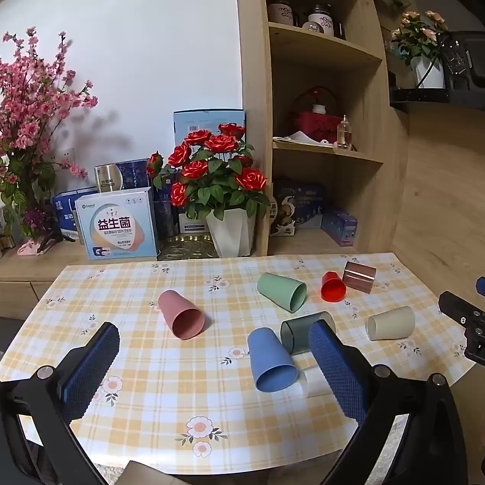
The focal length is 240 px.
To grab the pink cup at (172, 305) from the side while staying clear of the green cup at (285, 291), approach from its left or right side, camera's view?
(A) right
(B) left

B

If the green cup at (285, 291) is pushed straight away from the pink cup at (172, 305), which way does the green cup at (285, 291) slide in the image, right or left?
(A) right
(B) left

A

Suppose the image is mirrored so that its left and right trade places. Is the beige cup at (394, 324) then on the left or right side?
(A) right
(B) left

B

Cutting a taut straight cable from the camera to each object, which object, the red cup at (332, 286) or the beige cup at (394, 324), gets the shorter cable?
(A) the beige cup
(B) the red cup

A

